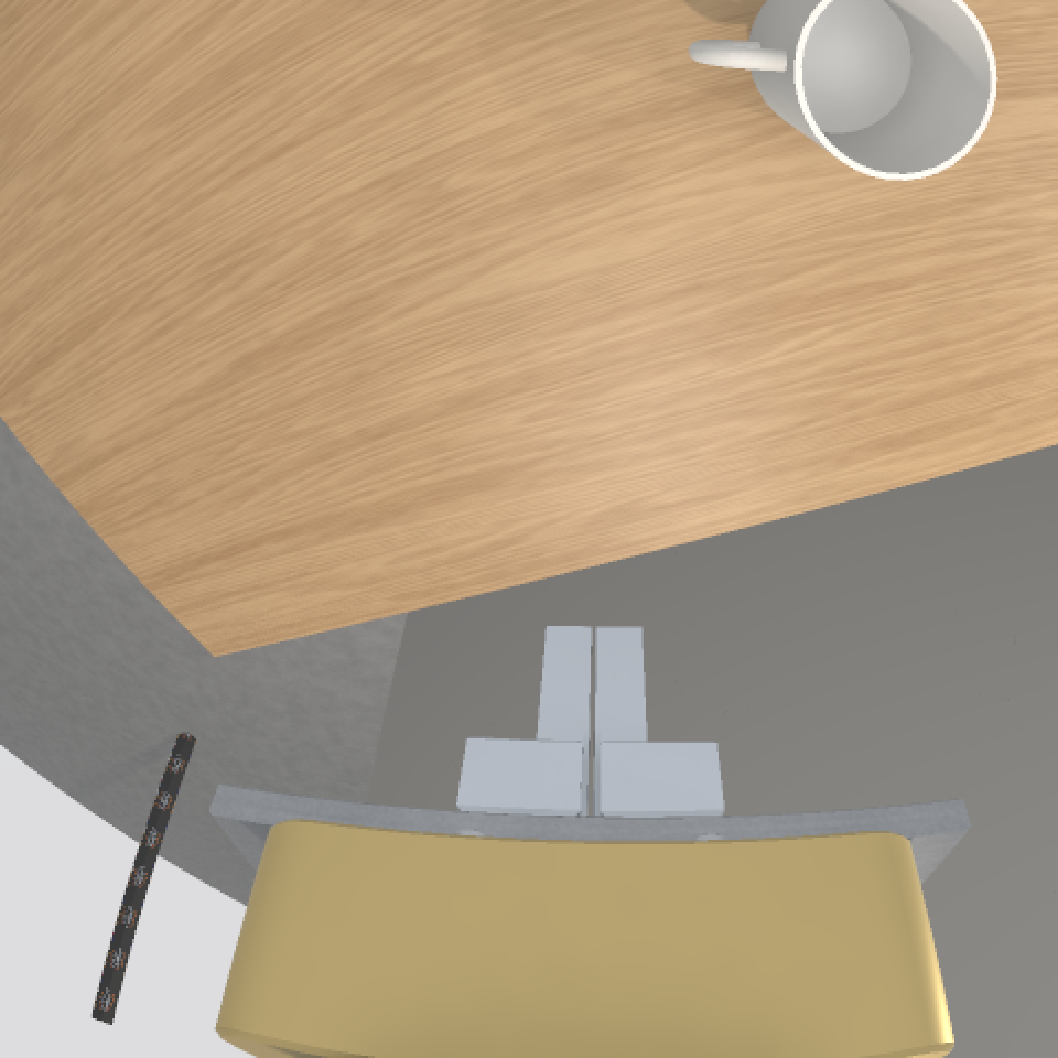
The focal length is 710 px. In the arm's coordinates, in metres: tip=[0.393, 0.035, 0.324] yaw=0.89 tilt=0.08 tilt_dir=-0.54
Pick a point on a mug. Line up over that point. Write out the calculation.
Mug: at (871, 78)
Spot straight below the gripper: (594, 205)
Error right in the image ≈ 0.144 m
Error up in the image ≈ 0.086 m
Image right, in the arm's axes = (cos(yaw), sin(yaw)) = (cos(0.89), sin(0.89)) = (0.629, 0.777)
Image up, in the arm's axes = (-sin(yaw), cos(yaw)) = (-0.777, 0.629)
Move = error right × image right + error up × image up = 0.144 × (0.629, 0.777) + 0.086 × (-0.777, 0.629) = (0.024, 0.166) m
New position = tip + move = (0.393, 0.035) + (0.024, 0.166) = (0.417, 0.201) m
Distance to move = √(0.024² + 0.166²) = 0.168 m
Already lined up (within 0.02 m)? 0.168 ≥ 0.02, so no
